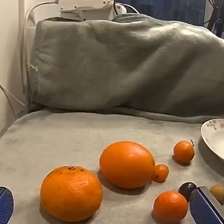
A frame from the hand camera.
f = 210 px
- Measure the width of the large orange at [127, 164] from the image. [centimeters]
- About 7.5 cm.
- Give the depth of the big mandarin at [71, 193] relative to the camera. [centimeters]
- About 21.0 cm.
- What is the distance between the camera and the large orange at [127, 164] (centimeters)?
- About 26.5 cm.
